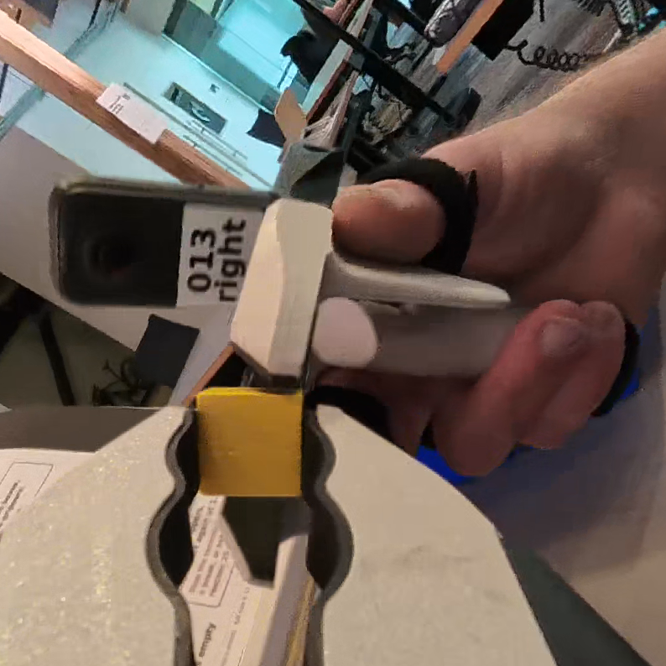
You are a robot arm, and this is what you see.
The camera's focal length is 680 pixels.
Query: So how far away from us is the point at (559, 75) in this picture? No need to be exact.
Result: Roughly 338cm.
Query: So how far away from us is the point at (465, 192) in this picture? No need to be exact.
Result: Roughly 19cm.
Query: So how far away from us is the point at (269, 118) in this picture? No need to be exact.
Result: Roughly 515cm.
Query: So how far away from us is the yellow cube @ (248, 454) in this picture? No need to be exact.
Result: Roughly 12cm.
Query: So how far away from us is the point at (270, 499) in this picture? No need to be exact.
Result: Roughly 16cm.
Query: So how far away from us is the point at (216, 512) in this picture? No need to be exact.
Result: Roughly 37cm.
